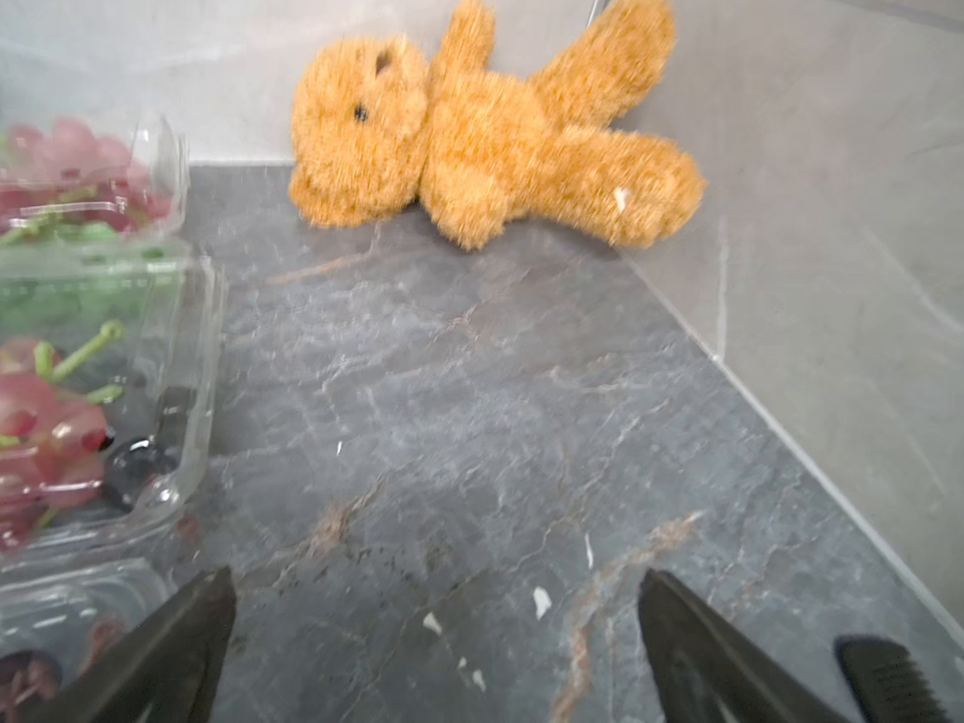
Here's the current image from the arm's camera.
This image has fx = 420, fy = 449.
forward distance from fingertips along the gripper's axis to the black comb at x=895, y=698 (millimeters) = 35
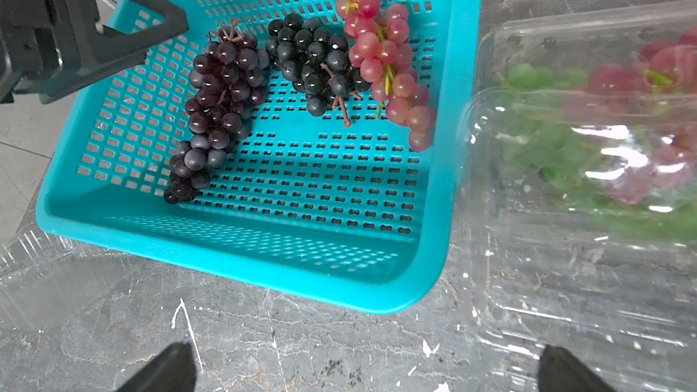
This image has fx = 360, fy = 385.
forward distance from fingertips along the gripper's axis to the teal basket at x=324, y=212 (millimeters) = 189
